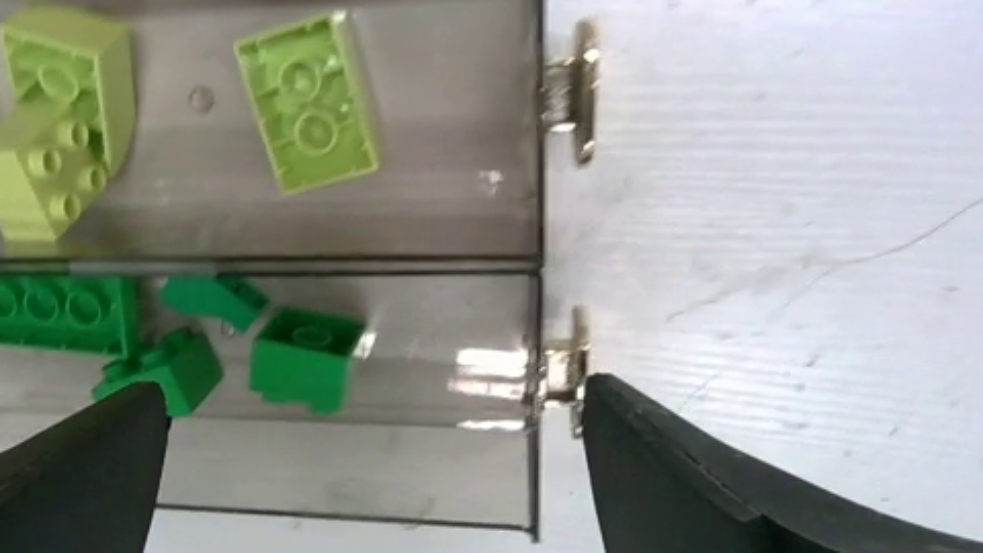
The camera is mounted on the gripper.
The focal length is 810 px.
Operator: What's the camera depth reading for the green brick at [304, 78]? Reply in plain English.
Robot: Looks like 243 millimetres.
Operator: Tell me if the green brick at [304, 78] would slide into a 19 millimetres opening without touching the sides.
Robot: no
